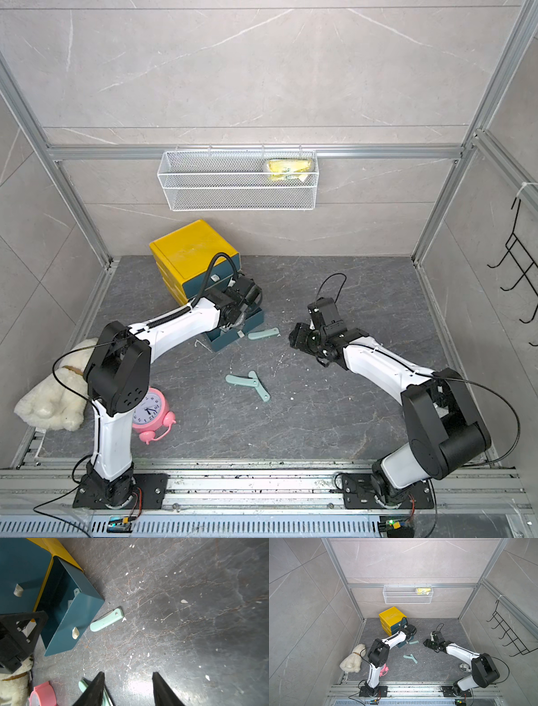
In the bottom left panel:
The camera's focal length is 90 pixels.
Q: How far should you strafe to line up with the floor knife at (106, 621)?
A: Measured sideways from the fingers, the position of the floor knife at (106, 621) is 52 millimeters to the left.
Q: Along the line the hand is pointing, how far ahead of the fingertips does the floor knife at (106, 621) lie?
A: The remaining forward travel before the fingers are even with the floor knife at (106, 621) is 125 millimeters.
